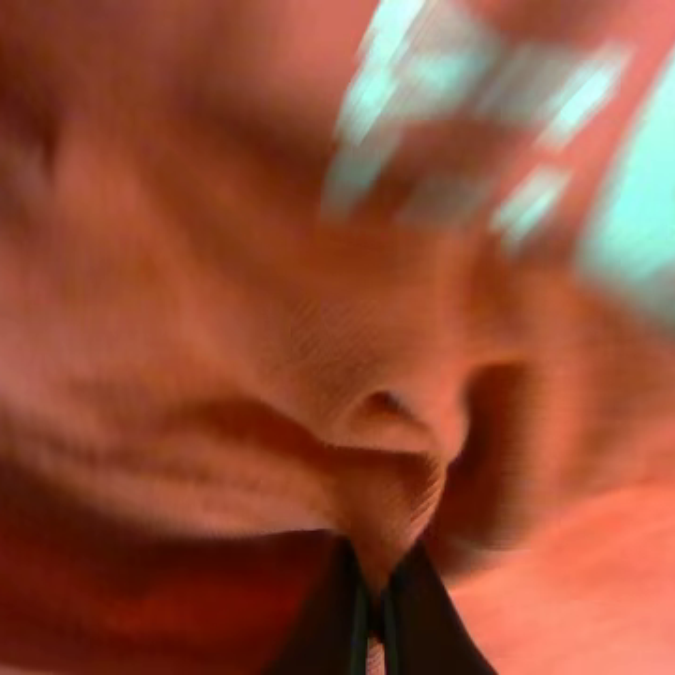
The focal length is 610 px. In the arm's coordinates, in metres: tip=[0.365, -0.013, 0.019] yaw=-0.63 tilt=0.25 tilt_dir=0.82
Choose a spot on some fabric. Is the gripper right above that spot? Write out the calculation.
Fabric: pixel (482, 278)
Going straight down, the gripper lands at: (374, 497)
Gap right in the picture ≈ 0.020 m
Gap up in the picture ≈ 0.041 m
Picture right, in the arm's axes = (cos(yaw), sin(yaw)) = (cos(-0.63), sin(-0.63)) = (0.808, -0.589)
Picture up, in the arm's axes = (-sin(yaw), cos(yaw)) = (0.589, 0.808)
Move = gap right × picture right + gap up × picture up = 0.020 × (0.808, -0.589) + 0.041 × (0.589, 0.808) = (0.040, 0.021) m
New position = tip + move = (0.365, -0.013) + (0.040, 0.021) = (0.405, 0.008) m
Distance to move = √(0.040² + 0.021²) = 0.045 m
Lined up (within 0.02 m)? 0.045 ≥ 0.02, so no
